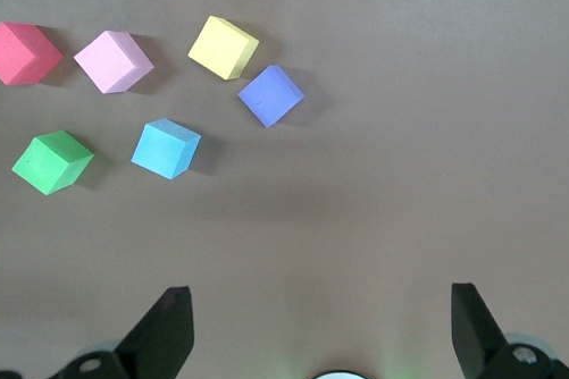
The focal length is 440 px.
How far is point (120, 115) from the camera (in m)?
0.658
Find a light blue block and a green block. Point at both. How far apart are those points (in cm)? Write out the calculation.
Light blue block: at (165, 150), depth ≈ 60.4 cm
Green block: at (55, 159), depth ≈ 60.7 cm
Gap across the image ≈ 15.7 cm
Depth gap = 60.7 - 60.4 = 0.3 cm
Distance = sqrt(gap across the image^2 + depth gap^2) = sqrt(15.7^2 + 0.3^2) = 15.7 cm
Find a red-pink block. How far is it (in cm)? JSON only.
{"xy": [22, 56], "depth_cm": 58.6}
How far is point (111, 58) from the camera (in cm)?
58.6
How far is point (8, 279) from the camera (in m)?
0.709
